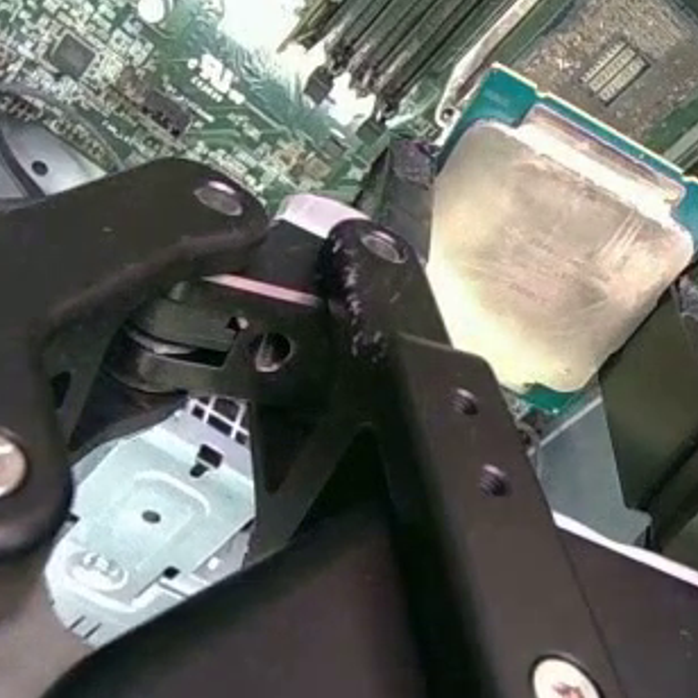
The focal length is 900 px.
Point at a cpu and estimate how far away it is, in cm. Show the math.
Location: (549, 248)
Endpoints: (433, 182), (649, 311)
Size in the image = sqrt((649 - 433)^2 + (311 - 182)^2) = 252 px
Real size: about 4.2 cm
Distance = focal length * real size / size in the image = 900 * 4.2 / 252 = 15.0 cm
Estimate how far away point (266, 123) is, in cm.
29.9
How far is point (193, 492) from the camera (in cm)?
28.4
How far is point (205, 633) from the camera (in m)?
0.061
